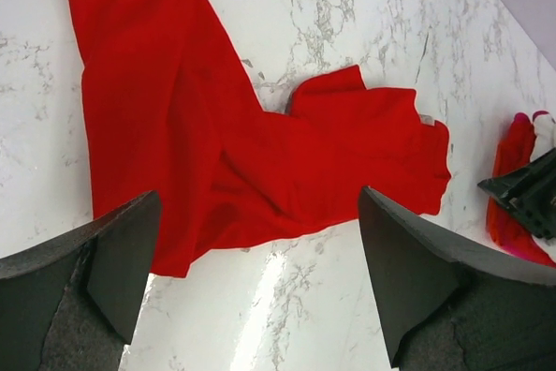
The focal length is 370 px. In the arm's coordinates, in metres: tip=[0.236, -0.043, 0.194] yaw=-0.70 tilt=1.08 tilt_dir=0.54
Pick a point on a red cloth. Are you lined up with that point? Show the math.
Red cloth: pixel (242, 175)
Where the gripper would land if lowered vertically: (143, 197)
Offset right in the image ~ 0.080 m
Offset up in the image ~ 0.019 m
Image right, in the arm's axes = (cos(yaw), sin(yaw)) = (cos(-0.70), sin(-0.70)) = (0.765, -0.644)
Image up, in the arm's axes = (-sin(yaw), cos(yaw)) = (0.644, 0.765)
Move = offset right * image right + offset up * image up = 0.080 * (0.765, -0.644) + 0.019 * (0.644, 0.765) = (0.073, -0.037) m
New position = tip + move = (0.236, -0.043) + (0.073, -0.037) = (0.309, -0.080) m
Length of the move = sqrt(0.073**2 + (-0.037)**2) = 0.082 m
Lined up (within 0.02 m)? 0.082 >= 0.02, so no
